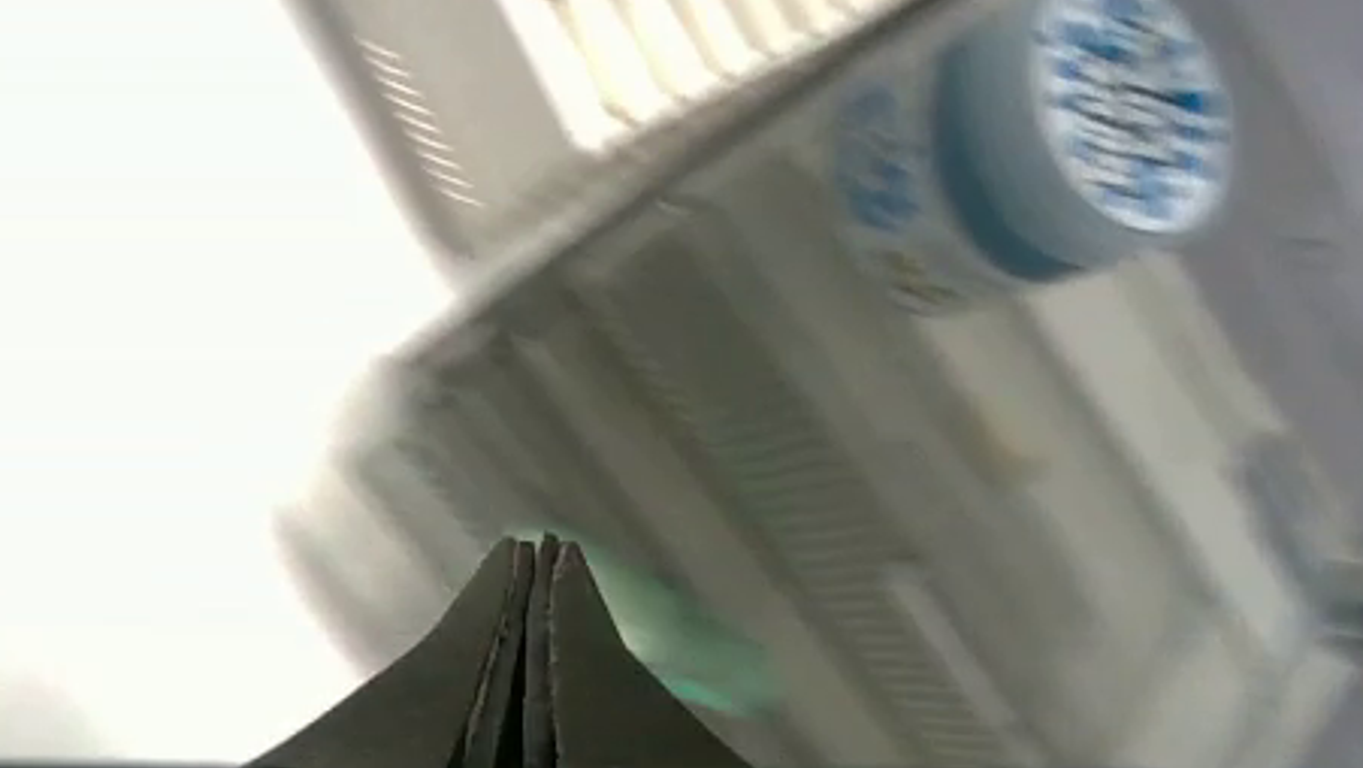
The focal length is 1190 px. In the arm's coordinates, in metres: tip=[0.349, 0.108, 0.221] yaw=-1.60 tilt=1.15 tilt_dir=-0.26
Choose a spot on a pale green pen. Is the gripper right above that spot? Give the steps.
Pale green pen: at (702, 660)
Spot straight below the gripper: (235, 633)
Offset right in the picture ~ 0.107 m
Offset up in the picture ~ -0.007 m
Picture right, in the arm's axes = (cos(yaw), sin(yaw)) = (cos(-1.60), sin(-1.60)) = (-0.029, -1.000)
Picture up, in the arm's axes = (-sin(yaw), cos(yaw)) = (1.000, -0.029)
Move = offset right * picture right + offset up * picture up = 0.107 * (-0.029, -1.000) + (-0.007) * (1.000, -0.029) = (-0.010, -0.107) m
New position = tip + move = (0.349, 0.108) + (-0.010, -0.107) = (0.339, 0.001) m
Distance to move = sqrt((-0.010)**2 + (-0.107)**2) = 0.107 m
Lined up (within 0.02 m)? 0.107 >= 0.02, so no
